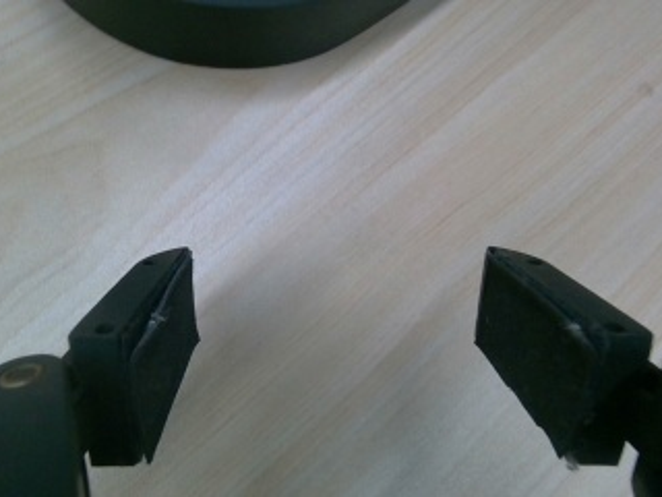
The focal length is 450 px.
Depth to point x=154, y=32, please.
a: 27.8 cm
b: 19.0 cm
c: 40.8 cm
d: 12.9 cm
-> d: 12.9 cm
what depth is point x=354, y=67 at
a: 15.6 cm
b: 25.7 cm
-> a: 15.6 cm
Distance of point x=154, y=32 relative to point x=238, y=340?
a: 52.7 cm
b: 9.6 cm
c: 16.9 cm
d: 29.8 cm
-> b: 9.6 cm
Tell me the distance from the viewpoint to point x=238, y=340.
a: 13.3 cm
b: 25.5 cm
c: 6.9 cm
-> a: 13.3 cm
